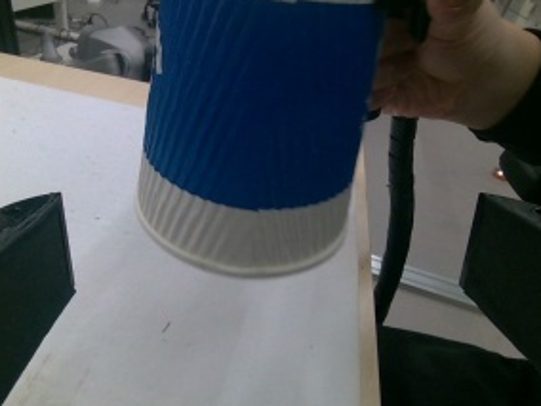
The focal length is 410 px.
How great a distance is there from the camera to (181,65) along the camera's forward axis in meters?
0.103

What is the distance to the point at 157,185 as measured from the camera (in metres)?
0.123

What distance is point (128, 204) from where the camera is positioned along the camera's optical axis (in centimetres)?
31.9

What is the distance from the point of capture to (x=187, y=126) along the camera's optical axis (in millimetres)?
108

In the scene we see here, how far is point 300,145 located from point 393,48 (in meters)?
0.116

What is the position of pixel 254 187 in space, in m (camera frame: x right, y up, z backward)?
(-0.005, 0.004, -0.112)

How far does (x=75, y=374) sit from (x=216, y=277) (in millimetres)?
104

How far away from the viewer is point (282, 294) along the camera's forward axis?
27.5cm

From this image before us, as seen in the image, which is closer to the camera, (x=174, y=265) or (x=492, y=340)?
(x=174, y=265)

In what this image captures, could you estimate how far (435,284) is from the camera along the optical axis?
1.321m

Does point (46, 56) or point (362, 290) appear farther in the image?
point (46, 56)

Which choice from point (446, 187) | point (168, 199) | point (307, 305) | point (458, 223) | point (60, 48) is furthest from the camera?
point (60, 48)

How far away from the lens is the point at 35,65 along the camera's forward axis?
529 mm

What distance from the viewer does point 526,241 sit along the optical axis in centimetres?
8.3

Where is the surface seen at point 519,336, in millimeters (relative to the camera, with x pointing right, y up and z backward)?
(48, -26, -85)

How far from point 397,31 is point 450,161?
6.666ft

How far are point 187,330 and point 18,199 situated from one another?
177mm

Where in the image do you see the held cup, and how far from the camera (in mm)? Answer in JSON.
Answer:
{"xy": [254, 126], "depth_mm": 104}
